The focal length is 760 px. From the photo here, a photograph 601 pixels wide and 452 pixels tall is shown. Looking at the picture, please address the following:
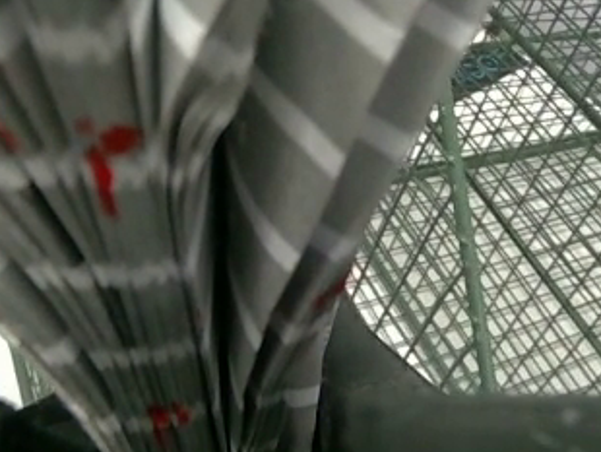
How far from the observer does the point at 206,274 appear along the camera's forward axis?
2.58 inches

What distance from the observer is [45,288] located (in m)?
0.06

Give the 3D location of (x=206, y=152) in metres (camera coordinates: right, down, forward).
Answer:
(-0.007, -0.006, 0.059)

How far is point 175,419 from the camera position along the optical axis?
0.07 meters

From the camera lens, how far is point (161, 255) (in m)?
0.06

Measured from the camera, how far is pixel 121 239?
0.190ft

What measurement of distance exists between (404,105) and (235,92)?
0.01m

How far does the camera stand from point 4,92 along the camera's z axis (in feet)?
0.17

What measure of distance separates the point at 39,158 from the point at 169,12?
14mm

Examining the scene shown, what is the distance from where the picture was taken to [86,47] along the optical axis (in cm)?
5.0

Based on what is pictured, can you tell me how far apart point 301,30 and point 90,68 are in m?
0.01

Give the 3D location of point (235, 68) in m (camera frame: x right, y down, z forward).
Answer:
(-0.005, -0.012, 0.056)

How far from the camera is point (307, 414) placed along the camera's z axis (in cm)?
7.6

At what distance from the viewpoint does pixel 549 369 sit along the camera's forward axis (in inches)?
14.37

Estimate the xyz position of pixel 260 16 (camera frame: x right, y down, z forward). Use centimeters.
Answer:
(-0.3, -1.5, 5.5)
